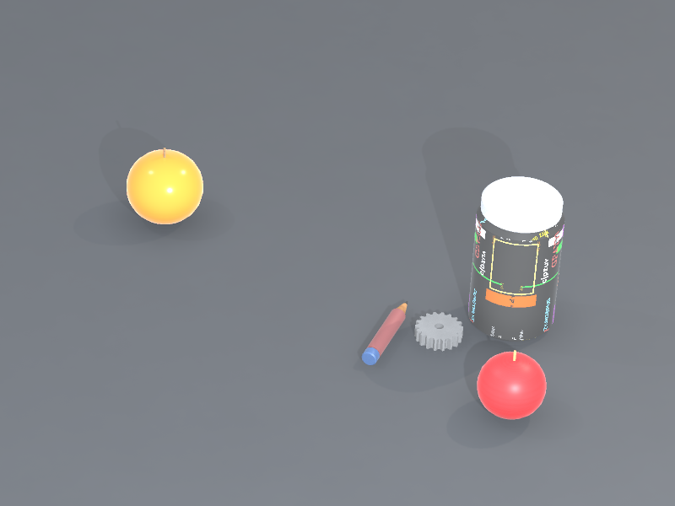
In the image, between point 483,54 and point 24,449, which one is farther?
point 483,54

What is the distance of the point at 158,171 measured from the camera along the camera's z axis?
2.33 meters

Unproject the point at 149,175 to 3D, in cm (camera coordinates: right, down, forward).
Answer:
(-18.3, -7.5, 233.3)

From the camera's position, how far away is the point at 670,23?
2747 mm

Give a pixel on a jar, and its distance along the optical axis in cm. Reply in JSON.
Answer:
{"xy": [516, 259], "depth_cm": 217.7}

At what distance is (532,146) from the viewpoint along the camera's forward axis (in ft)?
8.27

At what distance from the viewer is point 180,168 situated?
2.34 metres

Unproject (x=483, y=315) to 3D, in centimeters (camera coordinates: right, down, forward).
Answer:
(13.6, 5.9, 222.9)

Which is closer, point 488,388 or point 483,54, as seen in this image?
point 488,388

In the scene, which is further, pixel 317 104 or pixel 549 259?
pixel 317 104

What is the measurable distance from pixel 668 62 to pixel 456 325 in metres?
0.58

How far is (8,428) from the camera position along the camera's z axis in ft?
6.91

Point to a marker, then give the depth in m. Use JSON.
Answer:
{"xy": [385, 335], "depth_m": 2.216}

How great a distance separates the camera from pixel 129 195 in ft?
7.72

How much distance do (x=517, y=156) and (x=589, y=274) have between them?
0.22 meters

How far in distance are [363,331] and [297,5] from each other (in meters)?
0.62

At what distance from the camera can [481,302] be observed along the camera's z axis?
2.22 m

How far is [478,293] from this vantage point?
2.22 meters

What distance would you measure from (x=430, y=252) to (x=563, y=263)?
0.13 meters
